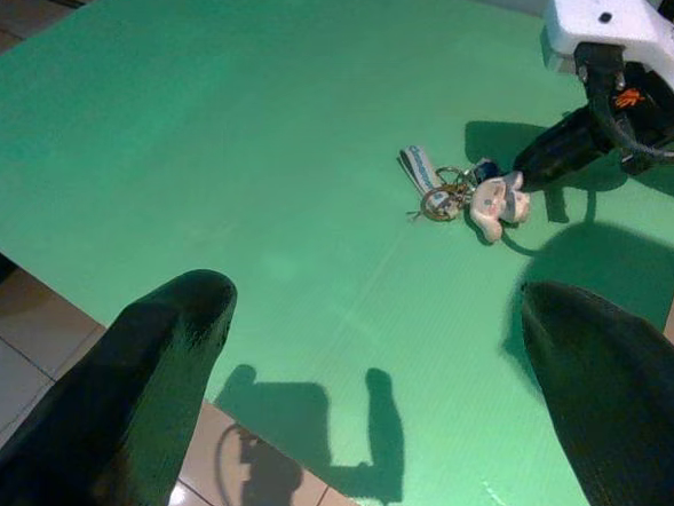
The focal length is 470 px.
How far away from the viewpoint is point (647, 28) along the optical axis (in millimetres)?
227

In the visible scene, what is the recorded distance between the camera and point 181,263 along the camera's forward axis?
0.30m

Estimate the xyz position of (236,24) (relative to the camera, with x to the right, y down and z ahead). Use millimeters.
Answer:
(-100, -225, 459)

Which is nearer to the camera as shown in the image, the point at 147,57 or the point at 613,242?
the point at 613,242

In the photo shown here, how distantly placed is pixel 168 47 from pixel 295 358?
1.109 ft

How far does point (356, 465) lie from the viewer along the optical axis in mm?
238

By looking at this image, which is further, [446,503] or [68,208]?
[68,208]

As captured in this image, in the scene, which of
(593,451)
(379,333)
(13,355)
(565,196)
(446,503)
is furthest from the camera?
(13,355)

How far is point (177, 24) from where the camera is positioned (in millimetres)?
463

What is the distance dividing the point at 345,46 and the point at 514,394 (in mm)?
338

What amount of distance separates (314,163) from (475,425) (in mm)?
212

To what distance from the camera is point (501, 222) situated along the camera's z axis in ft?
1.05

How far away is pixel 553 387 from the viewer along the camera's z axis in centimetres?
8.7

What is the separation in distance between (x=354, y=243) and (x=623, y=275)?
173 millimetres

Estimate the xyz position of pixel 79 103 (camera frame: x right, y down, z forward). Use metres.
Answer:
(-0.222, -0.128, 0.397)

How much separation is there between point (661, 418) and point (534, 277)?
0.816ft

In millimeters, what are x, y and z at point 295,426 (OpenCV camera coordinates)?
(-22, 94, 249)

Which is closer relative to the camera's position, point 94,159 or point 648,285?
point 648,285

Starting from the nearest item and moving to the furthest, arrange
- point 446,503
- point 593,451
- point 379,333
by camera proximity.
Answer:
point 593,451, point 446,503, point 379,333

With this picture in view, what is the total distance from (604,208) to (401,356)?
0.18 m

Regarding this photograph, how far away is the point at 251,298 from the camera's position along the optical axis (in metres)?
0.29

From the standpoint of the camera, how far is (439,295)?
290 millimetres

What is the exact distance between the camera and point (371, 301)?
0.29 metres
